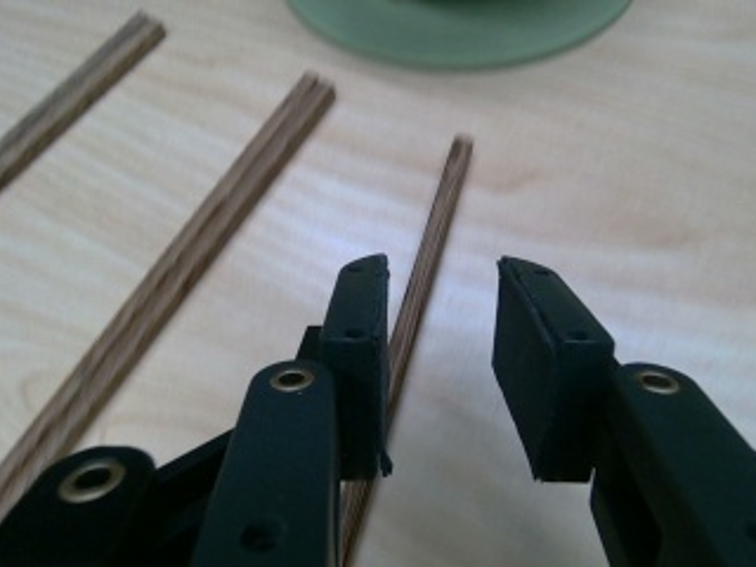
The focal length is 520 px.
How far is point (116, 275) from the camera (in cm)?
16.0
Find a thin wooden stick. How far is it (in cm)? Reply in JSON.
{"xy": [431, 253], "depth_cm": 15.7}
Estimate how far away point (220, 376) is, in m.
0.143
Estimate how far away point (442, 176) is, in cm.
17.0
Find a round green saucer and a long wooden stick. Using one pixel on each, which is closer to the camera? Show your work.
Round green saucer: at (459, 34), depth ≈ 19.6 cm
Long wooden stick: at (48, 440), depth ≈ 13.6 cm
Comparison: 13.6 < 19.6
Closer to the camera: long wooden stick
